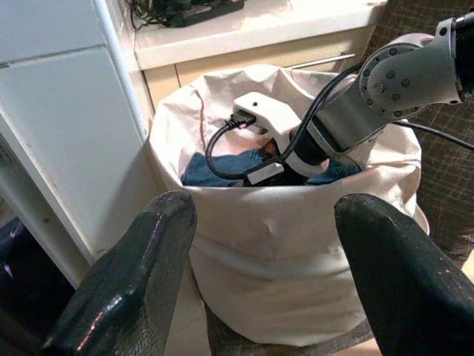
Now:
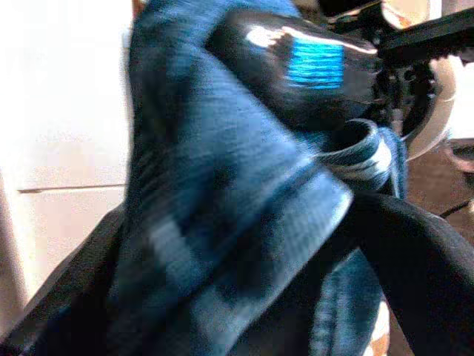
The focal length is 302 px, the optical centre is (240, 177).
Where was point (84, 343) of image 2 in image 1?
on the gripper
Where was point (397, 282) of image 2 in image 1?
on the gripper
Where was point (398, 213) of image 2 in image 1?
on the gripper
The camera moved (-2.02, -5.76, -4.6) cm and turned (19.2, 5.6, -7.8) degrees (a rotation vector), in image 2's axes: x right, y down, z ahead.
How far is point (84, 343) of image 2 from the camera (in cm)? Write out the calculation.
Match in image 1: it moves with the camera, so can't triangulate
Estimated depth ≈ 5.9 cm
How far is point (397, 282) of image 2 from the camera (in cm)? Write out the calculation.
Match in image 1: it moves with the camera, so can't triangulate
Estimated depth ≈ 7.5 cm
